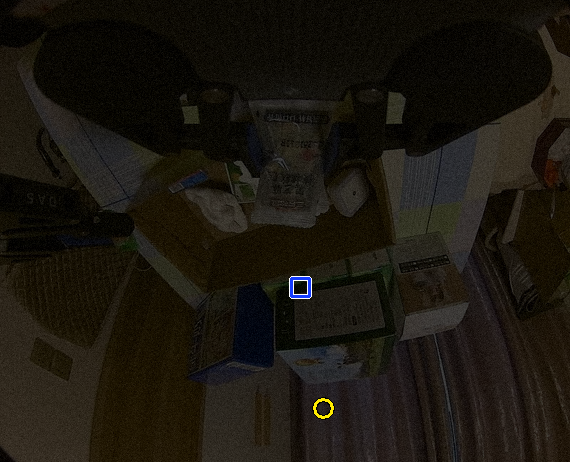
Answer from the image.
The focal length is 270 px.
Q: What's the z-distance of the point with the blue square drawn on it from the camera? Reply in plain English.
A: Maybe 19.3 in.
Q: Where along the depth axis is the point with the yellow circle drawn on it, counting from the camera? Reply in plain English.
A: The point with the yellow circle drawn on it sits about 47.2 in away.
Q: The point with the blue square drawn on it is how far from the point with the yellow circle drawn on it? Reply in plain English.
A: I get 43.5 in.
